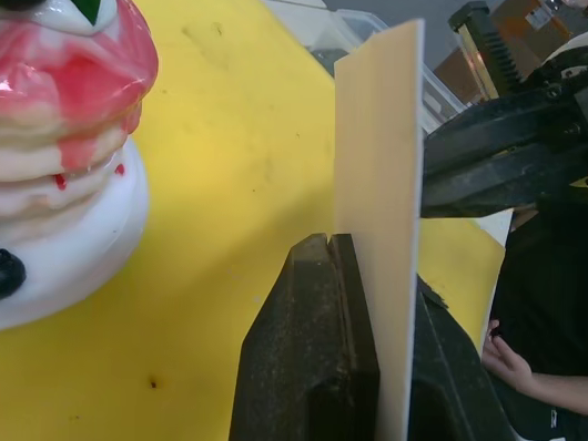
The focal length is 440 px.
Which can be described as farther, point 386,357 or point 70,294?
point 70,294

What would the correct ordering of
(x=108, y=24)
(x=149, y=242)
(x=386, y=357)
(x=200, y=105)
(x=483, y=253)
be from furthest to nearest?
(x=483, y=253) → (x=200, y=105) → (x=149, y=242) → (x=108, y=24) → (x=386, y=357)

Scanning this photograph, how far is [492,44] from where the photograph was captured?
0.153m

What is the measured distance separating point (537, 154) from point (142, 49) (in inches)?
4.62

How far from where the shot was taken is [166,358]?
5.62 inches

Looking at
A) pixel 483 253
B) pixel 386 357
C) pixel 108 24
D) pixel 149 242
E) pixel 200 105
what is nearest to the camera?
pixel 386 357

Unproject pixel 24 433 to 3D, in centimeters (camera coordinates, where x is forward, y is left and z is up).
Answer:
(11.0, 6.7, -5.3)

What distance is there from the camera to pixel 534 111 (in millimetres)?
124

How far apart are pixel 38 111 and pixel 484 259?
33.9 centimetres

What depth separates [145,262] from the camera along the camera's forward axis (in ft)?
0.523

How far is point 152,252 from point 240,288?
0.038m

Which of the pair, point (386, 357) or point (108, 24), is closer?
point (386, 357)

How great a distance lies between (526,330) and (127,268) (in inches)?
38.10

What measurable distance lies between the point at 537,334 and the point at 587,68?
0.928 meters

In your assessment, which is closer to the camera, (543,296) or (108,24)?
(108,24)

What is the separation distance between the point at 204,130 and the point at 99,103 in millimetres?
121

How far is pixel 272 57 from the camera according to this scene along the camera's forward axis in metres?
0.331

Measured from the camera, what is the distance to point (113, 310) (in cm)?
14.2

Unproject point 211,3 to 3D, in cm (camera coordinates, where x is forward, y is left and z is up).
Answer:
(31.9, 6.1, 15.9)

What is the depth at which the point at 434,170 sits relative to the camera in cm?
11.4

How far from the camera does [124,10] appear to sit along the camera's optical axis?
0.405 feet

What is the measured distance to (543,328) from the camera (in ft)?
2.948

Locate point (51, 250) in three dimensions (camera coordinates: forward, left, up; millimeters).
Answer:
(130, 71, -9)
